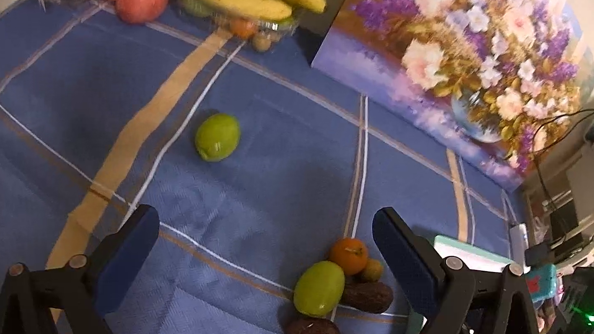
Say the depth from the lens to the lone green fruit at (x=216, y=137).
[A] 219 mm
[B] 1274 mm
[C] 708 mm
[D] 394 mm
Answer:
[A] 219 mm
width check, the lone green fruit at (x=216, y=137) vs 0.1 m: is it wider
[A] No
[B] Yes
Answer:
[A] No
